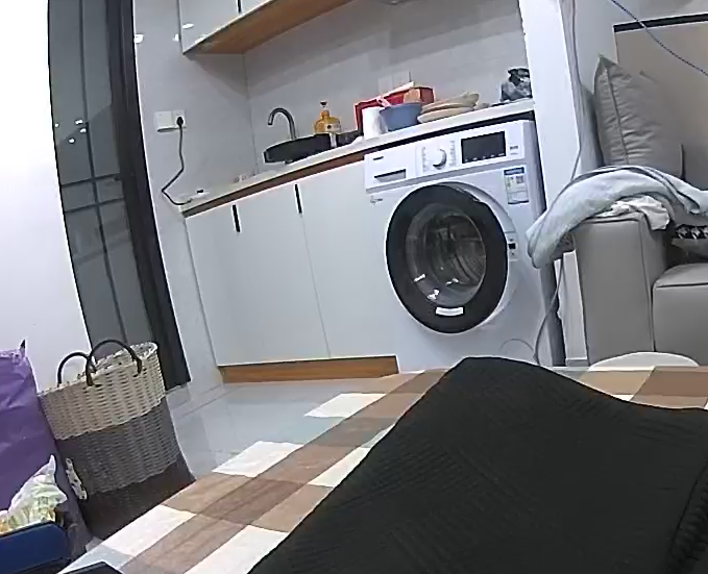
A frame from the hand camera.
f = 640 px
depth from camera for the spot at <590, 351>
Give it in m. Digits only.
1.85

Estimate depth: the spot at <401, 38>. Give it in m. Digits only.
3.27

Can you tell how far the spot at <246, 250> is from the camera? Give it in m. Digits only.
3.28

What distance is there between the spot at <246, 250> and the spot at <590, 351>? Give it in m. Digits only.
1.96

In this picture, how far from the camera is the spot at <363, 100>? Give it in m. Digits only.
3.43

Which is further off, the spot at <552, 524> or the spot at <161, 31>?
spot at <161, 31>

Distance of the spot at <384, 308> from camera < 1.3 meters?
No.

